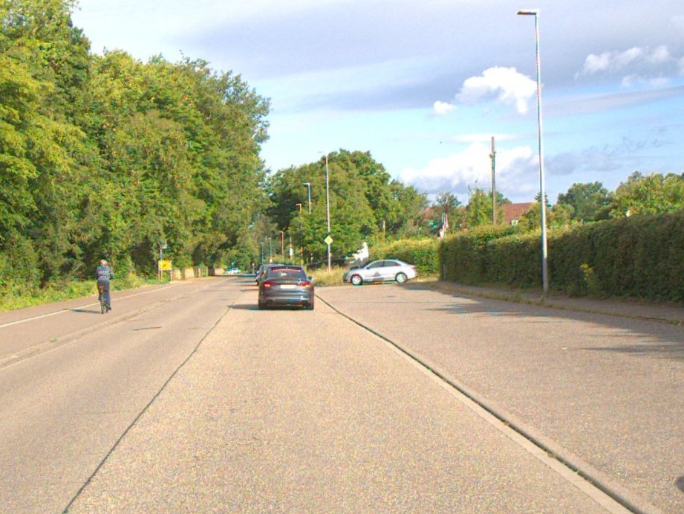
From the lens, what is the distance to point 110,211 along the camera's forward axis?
60222 millimetres

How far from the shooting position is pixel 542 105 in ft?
121

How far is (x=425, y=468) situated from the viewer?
901 cm

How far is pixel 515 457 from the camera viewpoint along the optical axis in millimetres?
9665

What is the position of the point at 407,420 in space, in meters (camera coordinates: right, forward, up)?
(0.64, 11.76, -1.52)

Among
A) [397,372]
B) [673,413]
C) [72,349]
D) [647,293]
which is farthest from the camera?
[647,293]

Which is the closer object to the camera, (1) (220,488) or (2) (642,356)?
(1) (220,488)

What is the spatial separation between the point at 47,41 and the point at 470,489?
56803 millimetres

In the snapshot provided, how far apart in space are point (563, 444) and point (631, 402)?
2.76 m

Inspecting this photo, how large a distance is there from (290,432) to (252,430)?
0.35m

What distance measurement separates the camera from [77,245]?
192 feet

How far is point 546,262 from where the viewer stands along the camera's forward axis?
40154mm

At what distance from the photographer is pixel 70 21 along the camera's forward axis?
207ft

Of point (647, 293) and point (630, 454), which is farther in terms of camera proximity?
point (647, 293)

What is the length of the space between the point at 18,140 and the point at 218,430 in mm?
31694

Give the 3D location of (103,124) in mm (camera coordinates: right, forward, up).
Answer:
(-12859, 63945, 6793)

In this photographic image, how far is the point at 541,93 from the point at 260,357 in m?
20.1

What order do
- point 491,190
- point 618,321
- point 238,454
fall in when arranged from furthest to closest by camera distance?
point 491,190, point 618,321, point 238,454

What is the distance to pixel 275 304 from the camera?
38661mm

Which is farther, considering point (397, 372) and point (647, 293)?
point (647, 293)

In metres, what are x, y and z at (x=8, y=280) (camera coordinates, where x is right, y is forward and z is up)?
(-12.52, 44.39, -0.84)

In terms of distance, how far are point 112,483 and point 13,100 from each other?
37.4 m

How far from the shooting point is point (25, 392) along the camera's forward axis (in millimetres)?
15067
